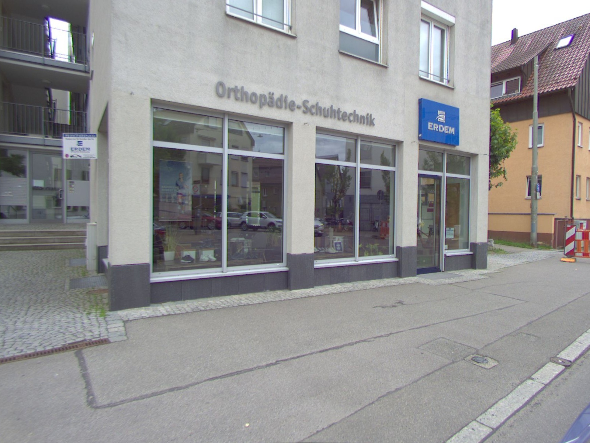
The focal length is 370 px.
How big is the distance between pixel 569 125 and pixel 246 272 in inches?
794

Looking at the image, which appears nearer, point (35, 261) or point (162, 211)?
point (162, 211)

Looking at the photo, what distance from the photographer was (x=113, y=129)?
5.06m

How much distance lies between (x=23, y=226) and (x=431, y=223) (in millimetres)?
12511

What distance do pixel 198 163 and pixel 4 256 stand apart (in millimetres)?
5443

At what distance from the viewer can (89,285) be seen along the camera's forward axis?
663 cm

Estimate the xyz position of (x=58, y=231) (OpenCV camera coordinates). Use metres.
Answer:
(-7.19, 0.28, 11.46)

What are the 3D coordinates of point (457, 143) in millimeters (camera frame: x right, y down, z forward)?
(4047, -1856, 8940)

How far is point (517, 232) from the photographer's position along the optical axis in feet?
60.7

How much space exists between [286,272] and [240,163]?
6.26 metres

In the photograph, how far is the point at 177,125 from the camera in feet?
23.9

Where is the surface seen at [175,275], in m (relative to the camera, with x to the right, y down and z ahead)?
(-1.82, 0.79, 5.68)

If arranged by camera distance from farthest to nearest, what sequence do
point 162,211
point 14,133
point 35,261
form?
point 14,133, point 35,261, point 162,211

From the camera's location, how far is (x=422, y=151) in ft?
32.3

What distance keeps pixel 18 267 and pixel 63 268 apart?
35.3 inches

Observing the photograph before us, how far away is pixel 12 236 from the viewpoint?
10811 mm

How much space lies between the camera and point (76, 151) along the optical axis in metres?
7.78

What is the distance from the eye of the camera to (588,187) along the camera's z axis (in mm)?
19543

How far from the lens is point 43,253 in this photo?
9.94 meters

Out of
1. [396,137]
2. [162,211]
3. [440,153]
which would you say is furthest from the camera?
[440,153]

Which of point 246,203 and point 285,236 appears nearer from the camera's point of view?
point 285,236

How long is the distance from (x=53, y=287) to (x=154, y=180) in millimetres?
2762

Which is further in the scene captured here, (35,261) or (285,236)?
(35,261)
